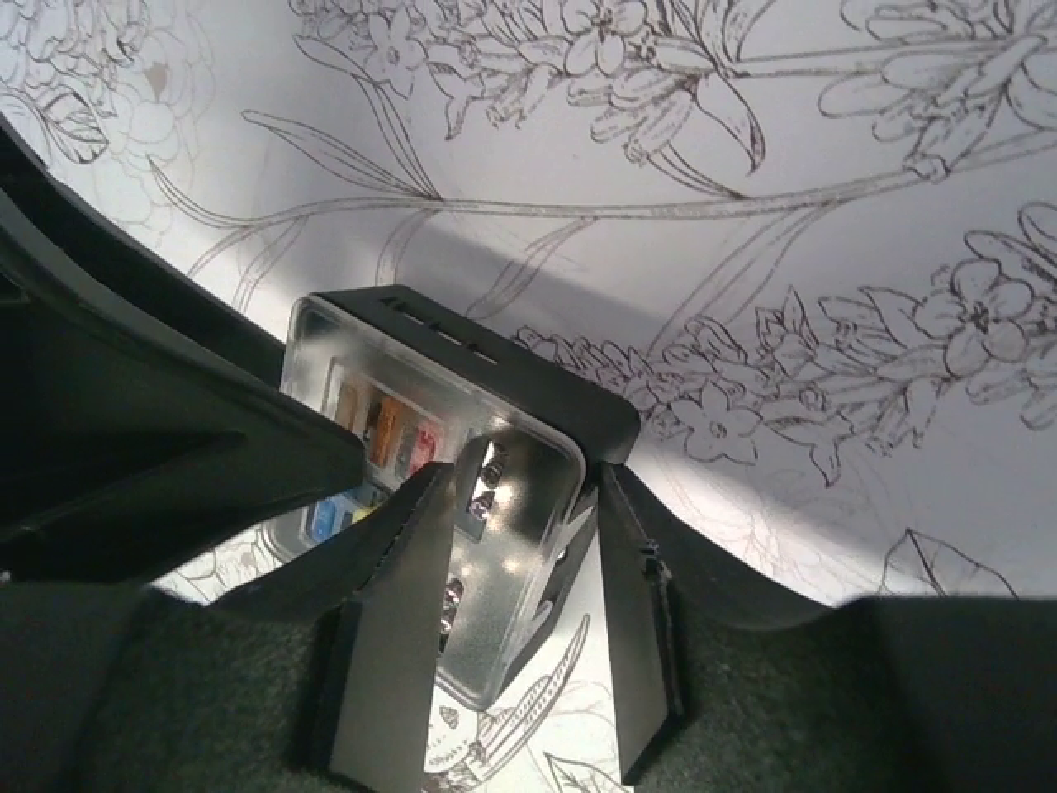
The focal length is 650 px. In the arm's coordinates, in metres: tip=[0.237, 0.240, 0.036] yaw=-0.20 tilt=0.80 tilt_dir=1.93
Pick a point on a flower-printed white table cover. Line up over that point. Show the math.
Flower-printed white table cover: pixel (768, 215)
Spot straight below the gripper: (509, 478)
Offset right in the image ≈ 0.048 m
Offset up in the image ≈ 0.058 m
Image right, in the arm's axes = (cos(yaw), sin(yaw)) = (cos(-0.20), sin(-0.20)) = (0.980, -0.199)
Image up, in the arm's axes = (-sin(yaw), cos(yaw)) = (0.199, 0.980)
Move = offset right · image right + offset up · image up = 0.048 · (0.980, -0.199) + 0.058 · (0.199, 0.980) = (0.059, 0.047) m
Target = tip + move = (0.237, 0.240) + (0.059, 0.047) = (0.296, 0.287) m
Distance to move = √(0.059² + 0.047²) = 0.075 m
Lined up before the move (within 0.02 m)? 0.075 ≥ 0.02, so no
